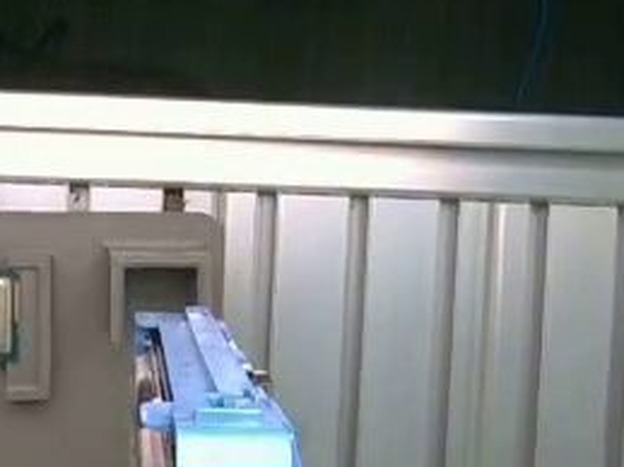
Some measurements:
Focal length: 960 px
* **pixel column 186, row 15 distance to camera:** 120.3 centimeters.
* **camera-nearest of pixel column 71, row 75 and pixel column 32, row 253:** Pixel column 32, row 253.
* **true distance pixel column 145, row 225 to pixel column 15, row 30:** 86.0 centimeters.
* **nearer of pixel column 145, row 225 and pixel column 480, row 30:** Pixel column 145, row 225.
